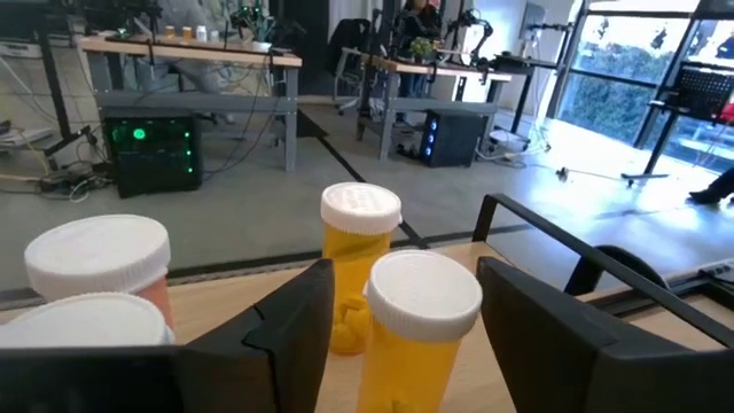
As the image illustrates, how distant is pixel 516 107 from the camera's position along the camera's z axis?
452.7 cm

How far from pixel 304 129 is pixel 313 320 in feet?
12.948

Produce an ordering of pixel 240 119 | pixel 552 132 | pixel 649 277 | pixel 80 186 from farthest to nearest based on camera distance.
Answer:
1. pixel 552 132
2. pixel 240 119
3. pixel 80 186
4. pixel 649 277

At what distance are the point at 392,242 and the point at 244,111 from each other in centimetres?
136.1

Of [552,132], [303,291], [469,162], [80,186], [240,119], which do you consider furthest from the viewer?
[552,132]

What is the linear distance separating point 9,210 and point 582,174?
172.42 inches

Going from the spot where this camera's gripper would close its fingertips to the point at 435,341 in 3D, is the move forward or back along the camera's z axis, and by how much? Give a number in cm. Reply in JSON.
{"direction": "back", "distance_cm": 2.8}

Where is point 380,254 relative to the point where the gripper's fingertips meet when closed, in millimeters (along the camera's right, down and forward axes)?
(-7, -4, 16)

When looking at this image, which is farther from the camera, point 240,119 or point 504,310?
point 240,119

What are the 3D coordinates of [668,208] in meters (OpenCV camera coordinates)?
(2.575, -0.017, 3.182)

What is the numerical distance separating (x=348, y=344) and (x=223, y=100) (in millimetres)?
2578

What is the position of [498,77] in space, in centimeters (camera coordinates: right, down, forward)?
(115.7, -120.5, 335.5)

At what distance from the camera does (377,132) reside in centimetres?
349.3

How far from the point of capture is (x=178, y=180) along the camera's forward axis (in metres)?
2.312

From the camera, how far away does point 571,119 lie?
180.71 inches

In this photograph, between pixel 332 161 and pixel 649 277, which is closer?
pixel 649 277

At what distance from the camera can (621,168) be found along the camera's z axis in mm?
3910

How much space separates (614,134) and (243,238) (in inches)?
169.49

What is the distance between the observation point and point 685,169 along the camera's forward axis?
372.2 centimetres

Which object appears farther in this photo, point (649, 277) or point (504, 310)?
point (649, 277)

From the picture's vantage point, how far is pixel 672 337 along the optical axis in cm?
40.2

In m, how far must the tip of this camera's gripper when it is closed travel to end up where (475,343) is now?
0.066

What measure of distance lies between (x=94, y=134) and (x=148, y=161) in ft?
3.084

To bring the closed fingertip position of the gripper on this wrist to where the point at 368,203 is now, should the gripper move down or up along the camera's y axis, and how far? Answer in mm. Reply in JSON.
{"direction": "up", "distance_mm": 21}

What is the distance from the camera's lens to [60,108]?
8.053ft

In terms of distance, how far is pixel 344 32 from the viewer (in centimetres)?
396.5

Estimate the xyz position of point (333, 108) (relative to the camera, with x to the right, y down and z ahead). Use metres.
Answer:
(-0.497, -1.340, 4.892)
